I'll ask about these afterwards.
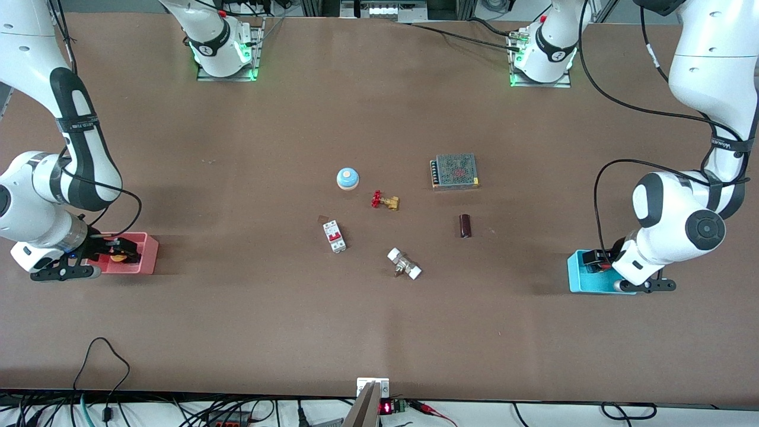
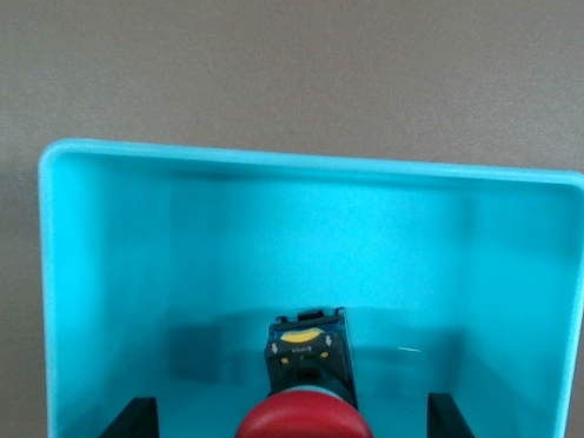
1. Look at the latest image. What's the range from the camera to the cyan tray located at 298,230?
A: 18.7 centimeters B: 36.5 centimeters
A
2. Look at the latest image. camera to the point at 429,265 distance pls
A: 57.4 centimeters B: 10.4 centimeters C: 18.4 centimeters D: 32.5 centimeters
C
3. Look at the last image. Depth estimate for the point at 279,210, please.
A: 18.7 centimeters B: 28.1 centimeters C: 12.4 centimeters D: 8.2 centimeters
A
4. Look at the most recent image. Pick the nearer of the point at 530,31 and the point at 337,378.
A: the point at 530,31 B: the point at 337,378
B
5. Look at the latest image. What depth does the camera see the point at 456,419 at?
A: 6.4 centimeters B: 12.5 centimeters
B
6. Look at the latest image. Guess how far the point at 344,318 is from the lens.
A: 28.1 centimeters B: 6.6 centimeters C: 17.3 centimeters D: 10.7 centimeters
C
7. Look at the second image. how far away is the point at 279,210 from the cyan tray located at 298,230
1.1 centimeters
